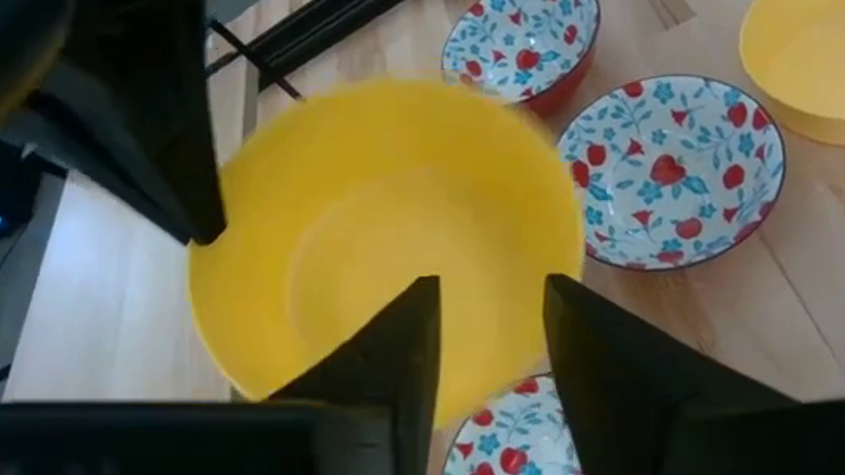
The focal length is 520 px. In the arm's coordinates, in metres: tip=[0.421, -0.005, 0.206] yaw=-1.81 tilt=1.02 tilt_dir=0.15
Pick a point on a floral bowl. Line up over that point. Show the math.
Floral bowl: at (512, 453)
Spot straight below the gripper: (686, 434)
Offset right in the image ≈ -0.087 m
Offset up in the image ≈ -0.007 m
Image right, in the arm's axes = (cos(yaw), sin(yaw)) = (cos(-1.81), sin(-1.81)) = (-0.237, -0.972)
Image up, in the arm's axes = (-sin(yaw), cos(yaw)) = (0.972, -0.237)
Move = offset right · image right + offset up · image up = -0.087 · (-0.237, -0.972) + (-0.007) · (0.972, -0.237) = (0.014, 0.086) m
Goal = tip + move = (0.421, -0.005) + (0.014, 0.086) = (0.435, 0.081) m
Distance to move = √(0.014² + 0.086²) = 0.087 m
Lined up already (within 0.02 m)? 0.087 ≥ 0.02, so no
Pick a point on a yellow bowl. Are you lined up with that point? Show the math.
Yellow bowl: at (402, 183)
Spot straight below the gripper: (686, 434)
Offset right in the image ≈ -0.047 m
Offset up in the image ≈ 0.064 m
Image right, in the arm's axes = (cos(yaw), sin(yaw)) = (cos(-1.81), sin(-1.81)) = (-0.237, -0.972)
Image up, in the arm's axes = (-sin(yaw), cos(yaw)) = (0.972, -0.237)
Move = offset right · image right + offset up · image up = -0.047 · (-0.237, -0.972) + 0.064 · (0.972, -0.237) = (0.073, 0.031) m
Goal = tip + move = (0.421, -0.005) + (0.073, 0.031) = (0.494, 0.026) m
Distance to move = √(0.073² + 0.031²) = 0.079 m
Lined up (within 0.02 m)? 0.079 ≥ 0.02, so no
